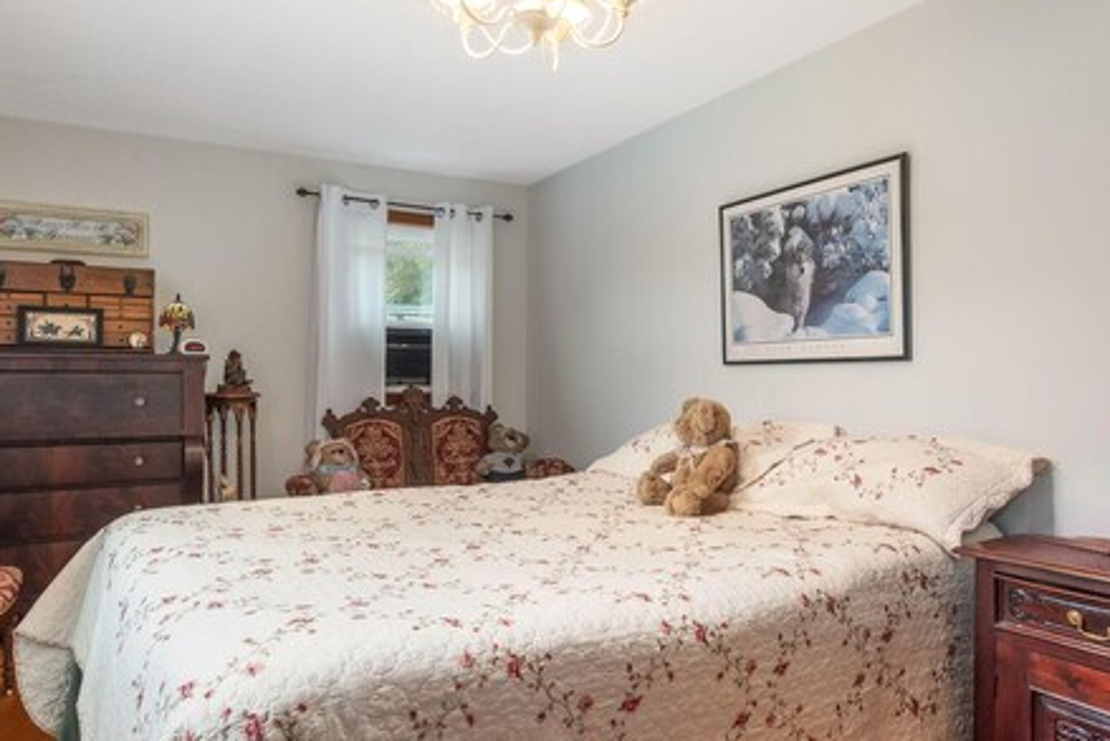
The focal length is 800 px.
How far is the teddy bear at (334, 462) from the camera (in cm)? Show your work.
Edge pixels: (306, 472), (366, 473)
Physical span ≈ 29.7 cm
Span in the image = √((366 - 306)² + (473 - 472)²) = 60 px
Depth = focal length · physical span / span in the image = 800 · 29.7 / 60 = 396.0 cm
